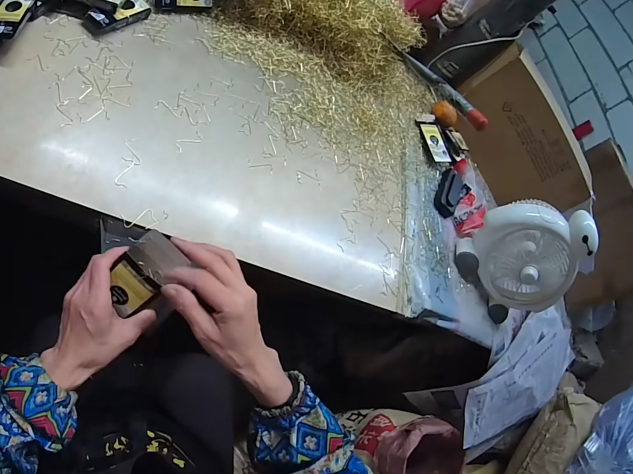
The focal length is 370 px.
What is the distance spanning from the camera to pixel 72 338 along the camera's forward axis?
0.282 m

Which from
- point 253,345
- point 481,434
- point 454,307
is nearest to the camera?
point 253,345

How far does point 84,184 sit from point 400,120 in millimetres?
585

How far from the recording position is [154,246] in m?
0.324

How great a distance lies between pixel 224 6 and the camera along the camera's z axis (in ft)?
1.771

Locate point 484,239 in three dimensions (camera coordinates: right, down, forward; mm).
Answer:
(320, 3, 640)

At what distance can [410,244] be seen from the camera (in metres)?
0.619

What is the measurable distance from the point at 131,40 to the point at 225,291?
15.87 inches

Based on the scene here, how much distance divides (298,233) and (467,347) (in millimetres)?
672

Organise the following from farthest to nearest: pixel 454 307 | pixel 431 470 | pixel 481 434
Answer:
pixel 431 470 > pixel 481 434 > pixel 454 307

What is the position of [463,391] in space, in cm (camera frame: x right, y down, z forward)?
(37.1, 34.9, 76.7)

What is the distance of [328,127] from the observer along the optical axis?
583 mm

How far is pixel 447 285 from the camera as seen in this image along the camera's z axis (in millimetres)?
651

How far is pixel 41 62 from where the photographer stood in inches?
13.74

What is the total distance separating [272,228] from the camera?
1.547 ft

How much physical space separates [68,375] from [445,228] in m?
0.667

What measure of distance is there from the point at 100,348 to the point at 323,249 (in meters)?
0.316

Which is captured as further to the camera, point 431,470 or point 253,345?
point 431,470

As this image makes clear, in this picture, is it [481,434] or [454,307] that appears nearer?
[454,307]

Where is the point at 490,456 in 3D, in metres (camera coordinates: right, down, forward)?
(0.641, 0.693, 0.968)

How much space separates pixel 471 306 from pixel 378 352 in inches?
17.85

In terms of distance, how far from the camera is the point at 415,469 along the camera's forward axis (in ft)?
2.988

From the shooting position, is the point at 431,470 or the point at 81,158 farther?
the point at 431,470
